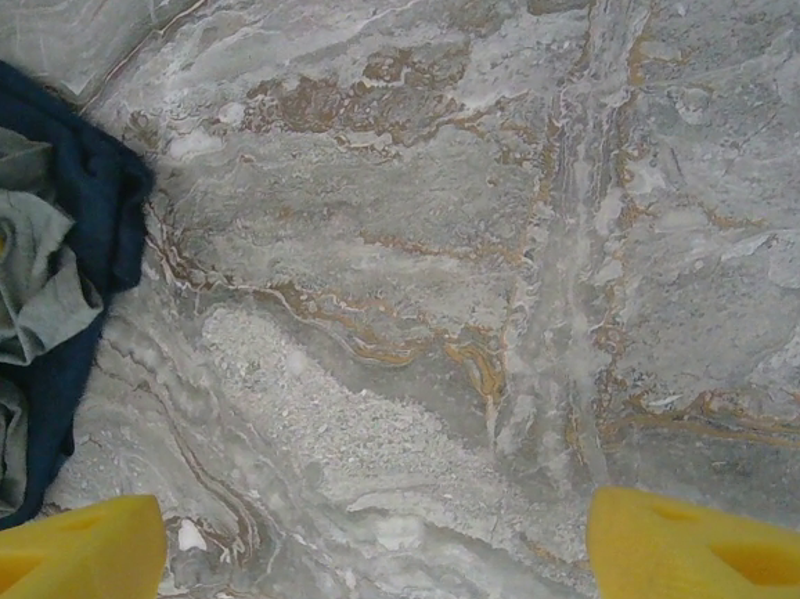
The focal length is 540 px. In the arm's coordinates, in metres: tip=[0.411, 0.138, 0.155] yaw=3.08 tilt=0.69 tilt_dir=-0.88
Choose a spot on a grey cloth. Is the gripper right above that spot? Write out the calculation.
Grey cloth: pixel (10, 313)
Where the gripper would land: (545, 413)
Error right in the image: about -0.288 m
Error up in the image: about 0.048 m
Image right, in the arm's axes = (cos(yaw), sin(yaw)) = (cos(3.08), sin(3.08)) = (-0.998, 0.062)
Image up, in the arm's axes = (-sin(yaw), cos(yaw)) = (-0.062, -0.998)
Move = error right * image right + error up * image up = -0.288 * (-0.998, 0.062) + 0.048 * (-0.062, -0.998) = (0.284, -0.066) m
New position = tip + move = (0.411, 0.138) + (0.284, -0.066) = (0.695, 0.072) m
Length of the move = sqrt(0.284^2 + (-0.066)^2) = 0.292 m
Lined up (within 0.02 m)? 0.292 >= 0.02, so no
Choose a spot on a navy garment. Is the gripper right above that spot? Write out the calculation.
Navy garment: pixel (101, 180)
Where the gripper would land: (545, 413)
Error right in the image: about -0.226 m
Error up in the image: about 0.120 m
Image right, in the arm's axes = (cos(yaw), sin(yaw)) = (cos(3.08), sin(3.08)) = (-0.998, 0.062)
Image up, in the arm's axes = (-sin(yaw), cos(yaw)) = (-0.062, -0.998)
Move = error right * image right + error up * image up = -0.226 * (-0.998, 0.062) + 0.120 * (-0.062, -0.998) = (0.218, -0.134) m
New position = tip + move = (0.411, 0.138) + (0.218, -0.134) = (0.629, 0.004) m
Length of the move = sqrt(0.218^2 + (-0.134)^2) = 0.256 m
Lined up (within 0.02 m)? 0.256 >= 0.02, so no
